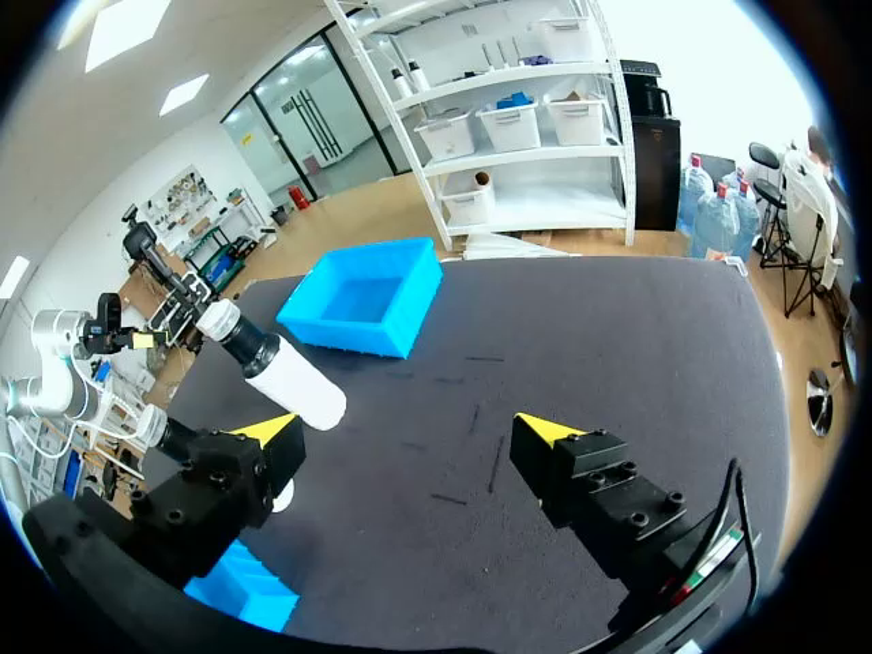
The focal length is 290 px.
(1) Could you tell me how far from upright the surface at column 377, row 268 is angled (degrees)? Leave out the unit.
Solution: 6
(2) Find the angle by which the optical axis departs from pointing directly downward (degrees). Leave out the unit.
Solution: 44
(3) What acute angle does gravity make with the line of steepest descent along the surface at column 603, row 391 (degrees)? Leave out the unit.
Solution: 90
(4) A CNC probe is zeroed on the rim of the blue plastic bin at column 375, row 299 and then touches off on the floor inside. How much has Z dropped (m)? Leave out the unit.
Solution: 0.071
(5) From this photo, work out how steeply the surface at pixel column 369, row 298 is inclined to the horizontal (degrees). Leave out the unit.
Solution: 1
